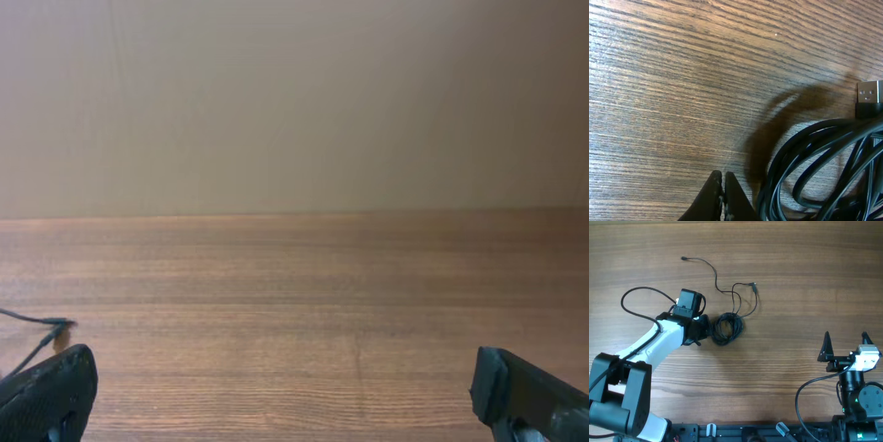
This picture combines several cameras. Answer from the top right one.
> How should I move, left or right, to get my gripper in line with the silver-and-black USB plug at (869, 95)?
Pretty sure it's right.
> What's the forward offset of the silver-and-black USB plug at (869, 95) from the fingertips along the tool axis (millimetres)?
Roughly 34 millimetres ahead of the tips.
